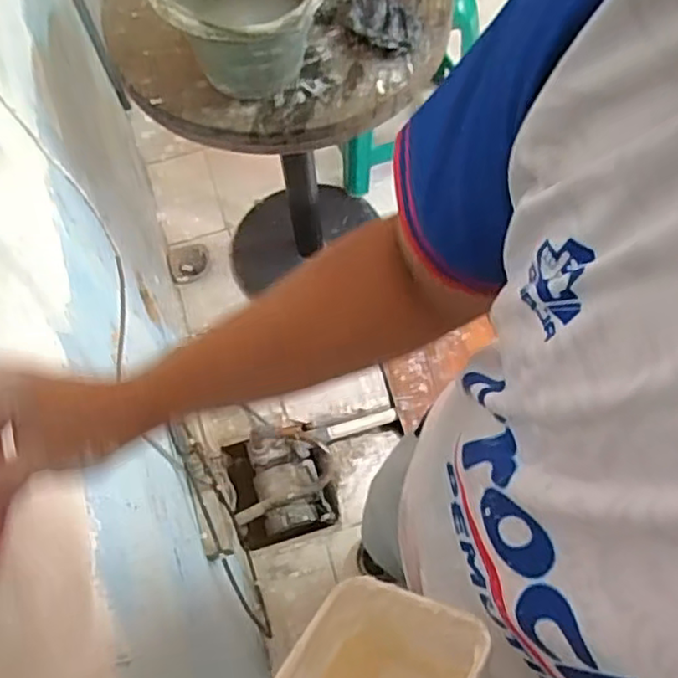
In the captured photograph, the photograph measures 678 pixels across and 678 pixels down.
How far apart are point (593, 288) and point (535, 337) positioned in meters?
0.042

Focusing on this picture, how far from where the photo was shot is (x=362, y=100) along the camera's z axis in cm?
107.9

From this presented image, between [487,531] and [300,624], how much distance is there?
1.187 metres

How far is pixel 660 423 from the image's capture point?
22.1 centimetres

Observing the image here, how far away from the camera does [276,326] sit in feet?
1.502

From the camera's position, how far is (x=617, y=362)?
23.0 centimetres

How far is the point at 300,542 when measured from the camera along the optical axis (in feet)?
4.778

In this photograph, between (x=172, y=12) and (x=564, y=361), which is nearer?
(x=564, y=361)

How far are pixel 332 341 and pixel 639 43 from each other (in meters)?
0.283

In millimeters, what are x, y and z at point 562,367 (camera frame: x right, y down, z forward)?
(86, 11, 252)

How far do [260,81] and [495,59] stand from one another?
2.581 feet

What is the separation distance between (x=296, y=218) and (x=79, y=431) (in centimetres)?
147.7

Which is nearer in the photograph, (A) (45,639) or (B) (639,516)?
(B) (639,516)

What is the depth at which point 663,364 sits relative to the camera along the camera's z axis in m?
0.216

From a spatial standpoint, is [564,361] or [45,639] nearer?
[564,361]

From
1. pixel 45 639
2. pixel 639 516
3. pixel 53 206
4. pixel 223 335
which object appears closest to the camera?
pixel 639 516

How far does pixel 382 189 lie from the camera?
192.2cm

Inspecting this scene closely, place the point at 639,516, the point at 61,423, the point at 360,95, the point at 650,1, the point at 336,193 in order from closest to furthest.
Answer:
the point at 650,1 < the point at 639,516 < the point at 61,423 < the point at 360,95 < the point at 336,193

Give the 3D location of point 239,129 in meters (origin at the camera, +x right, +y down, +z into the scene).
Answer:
(-0.155, -0.323, 1.063)

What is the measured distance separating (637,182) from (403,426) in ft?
4.683

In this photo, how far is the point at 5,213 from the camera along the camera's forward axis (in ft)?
2.359

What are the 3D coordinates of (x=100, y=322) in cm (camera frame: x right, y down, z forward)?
(-37.4, -2.3, 104.3)

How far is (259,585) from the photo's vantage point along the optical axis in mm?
1440
